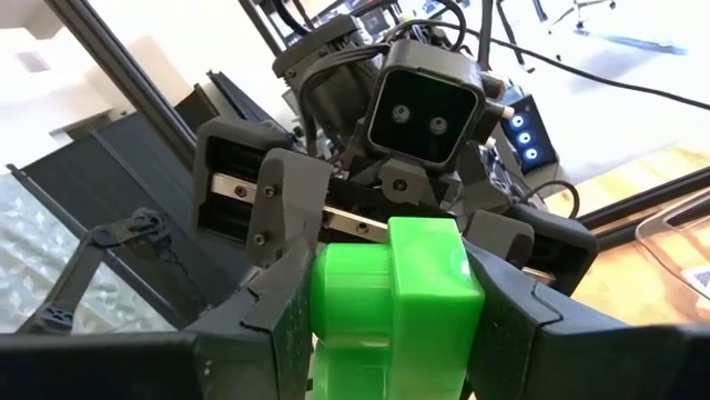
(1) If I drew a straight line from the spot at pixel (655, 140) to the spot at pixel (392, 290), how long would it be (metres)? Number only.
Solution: 2.52
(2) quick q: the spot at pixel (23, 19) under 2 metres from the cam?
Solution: No.
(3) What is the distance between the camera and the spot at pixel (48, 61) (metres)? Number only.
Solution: 3.59
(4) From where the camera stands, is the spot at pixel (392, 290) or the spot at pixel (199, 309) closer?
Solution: spot at pixel (392, 290)
